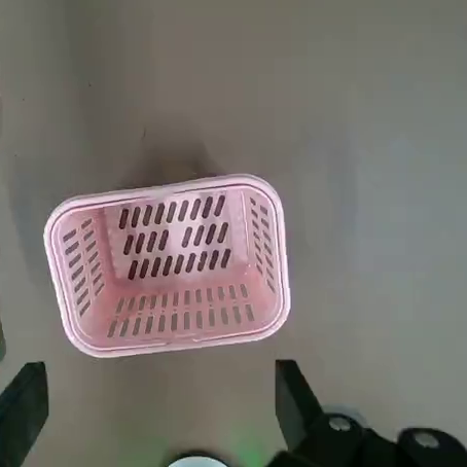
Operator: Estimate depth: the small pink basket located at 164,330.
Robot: Somewhere near 51.6 centimeters.
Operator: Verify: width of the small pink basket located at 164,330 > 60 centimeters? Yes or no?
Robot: no
